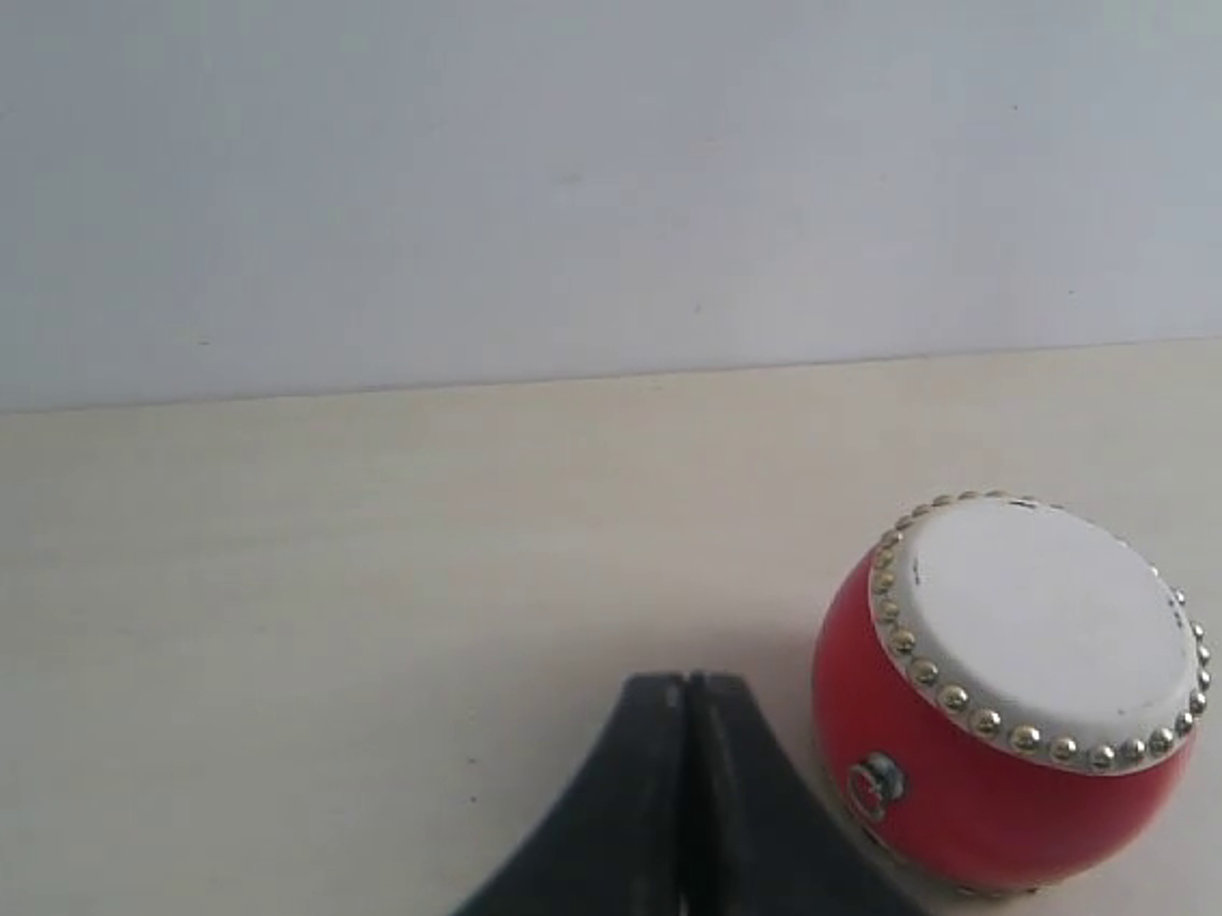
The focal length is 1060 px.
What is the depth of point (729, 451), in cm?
60.6
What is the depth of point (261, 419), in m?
0.567
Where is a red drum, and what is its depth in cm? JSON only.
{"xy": [1014, 677], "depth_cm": 36.6}
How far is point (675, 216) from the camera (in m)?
0.583
